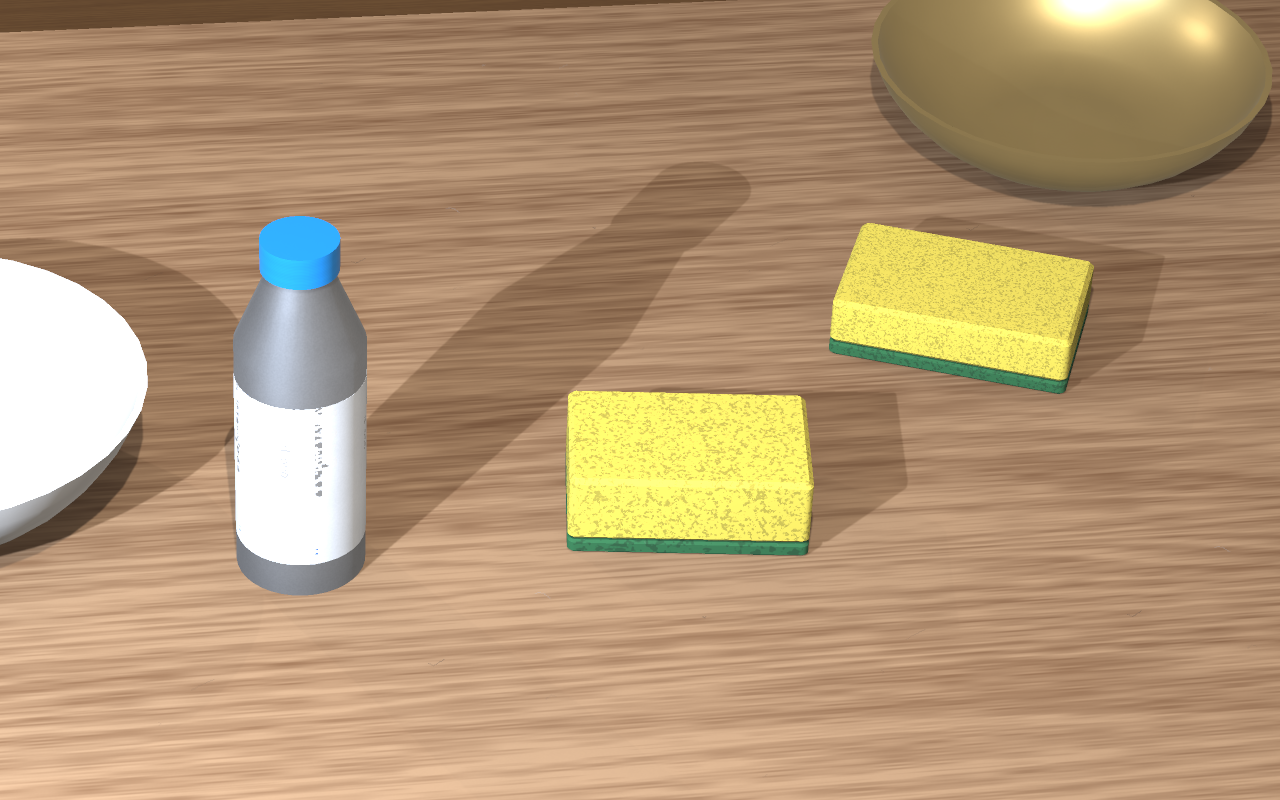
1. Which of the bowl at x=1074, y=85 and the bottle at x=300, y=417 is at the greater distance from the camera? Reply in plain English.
Of the bowl at x=1074, y=85 and the bottle at x=300, y=417, the one sitting further away is the bowl.
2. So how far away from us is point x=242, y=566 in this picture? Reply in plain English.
Point x=242, y=566 has a depth from the camera of 155 cm.
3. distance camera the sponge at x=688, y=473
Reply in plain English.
Seen from the camera, the sponge at x=688, y=473 lies at a depth of 156 cm.
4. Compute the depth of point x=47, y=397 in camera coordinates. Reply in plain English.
The range from the camera to point x=47, y=397 is 161 cm.
